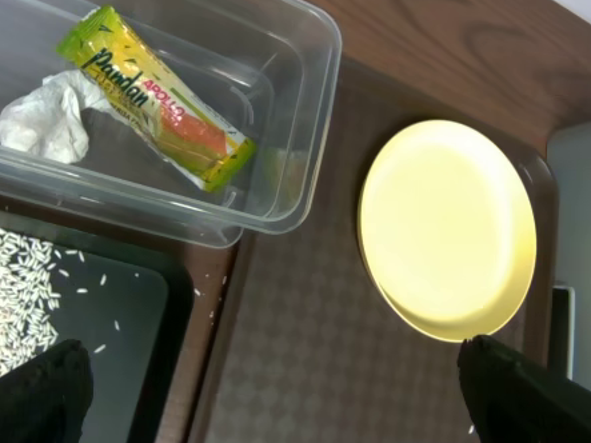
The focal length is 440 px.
Prompt: I need to center on the white tissue. Shift left or right?
Response: left

Prompt: how far is the white tissue in front of gripper along the direction its pointing
In millimetres, please.
Response: 170

Prompt: side-to-side offset of the black tray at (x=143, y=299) from fingertips
In millimetres, please.
Response: left: 86

Prompt: If I want the jaws centered on the white tissue vertically in the wrist view, how far up or down do I go? In millimetres, please.
Response: up: 4

Prompt: Which way to the snack wrapper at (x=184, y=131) from the tool tip, left or right?
Response: left

Prompt: How far forward along the tool axis does the snack wrapper sit relative to the gripper's fingertips? In millimetres, please.
Response: 218

